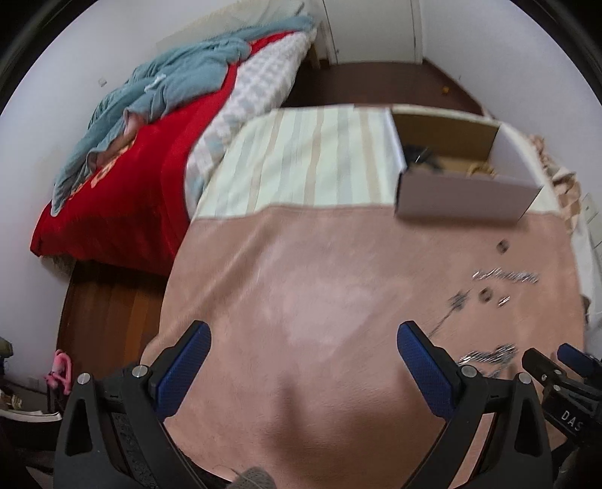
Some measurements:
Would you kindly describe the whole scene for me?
This is a room with white walls and a dark reddish-brown floor, seen from above a surface covered with striped fabric and a pinkish-brown cover. An open box sits near the far right of that surface, with several small metallic items lying in front of it. To the left is a bed with red and blue covers, and dark gripper jaws with blue pads reach in from the bottom.
which of pixel (343, 93) and the box seen at (463, 195) does the camera see from farther away
Reply in plain English.
Of pixel (343, 93) and the box seen at (463, 195), the more remote from the camera is pixel (343, 93).
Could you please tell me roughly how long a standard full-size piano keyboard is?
About 1.2 metres (4 feet).
From the camera, how far is pixel (325, 134)? Reply in plain English.
In this image, the depth of pixel (325, 134) is roughly 330 mm.
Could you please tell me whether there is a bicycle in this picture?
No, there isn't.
Report the point-to-point distance between pixel (372, 313) and the box seen at (463, 195). Reply in plain English.
The straight-line distance between pixel (372, 313) and the box seen at (463, 195) is 151 mm.
Give me the range from the camera to pixel (410, 353). Reply in plain English.
Pixel (410, 353) lies at roughly 91 mm from the camera.
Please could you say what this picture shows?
The picture shows a gripper with blue pads above a pinkish-brown covered surface holding an open box and some small metallic items, with a bed in the background.
